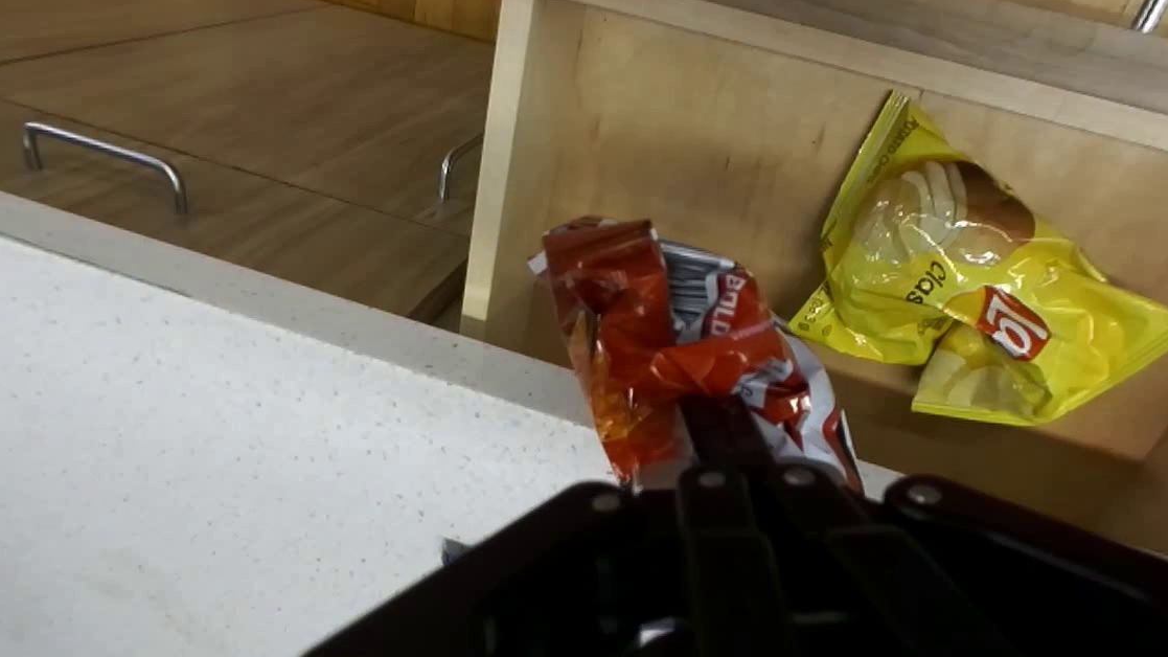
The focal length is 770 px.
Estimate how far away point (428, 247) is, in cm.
47.4
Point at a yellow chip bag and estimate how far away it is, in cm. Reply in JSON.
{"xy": [1006, 277], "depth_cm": 35.3}
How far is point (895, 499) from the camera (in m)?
0.123
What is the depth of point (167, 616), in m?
0.435
